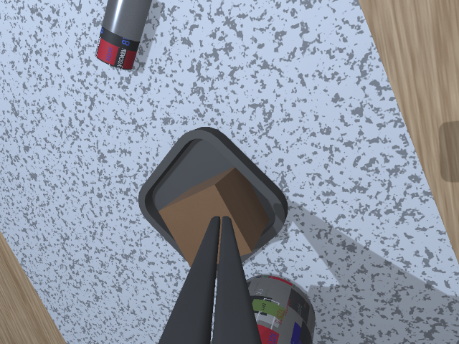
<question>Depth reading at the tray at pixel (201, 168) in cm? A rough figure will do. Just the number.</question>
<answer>23</answer>
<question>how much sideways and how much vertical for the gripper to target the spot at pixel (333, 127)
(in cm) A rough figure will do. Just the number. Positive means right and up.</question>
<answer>7, 3</answer>
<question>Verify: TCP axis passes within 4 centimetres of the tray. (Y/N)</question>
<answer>Y</answer>
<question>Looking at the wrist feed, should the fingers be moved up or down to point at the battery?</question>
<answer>up</answer>
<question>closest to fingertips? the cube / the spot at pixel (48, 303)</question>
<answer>cube</answer>
